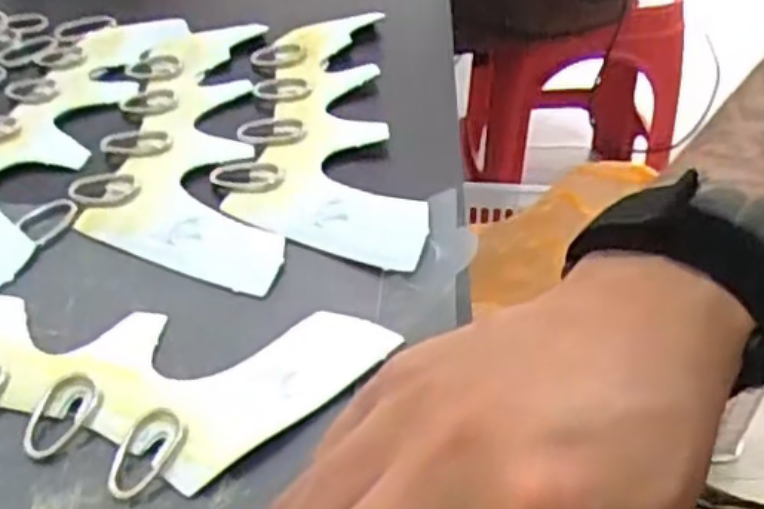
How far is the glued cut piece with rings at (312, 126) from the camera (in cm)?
41.0
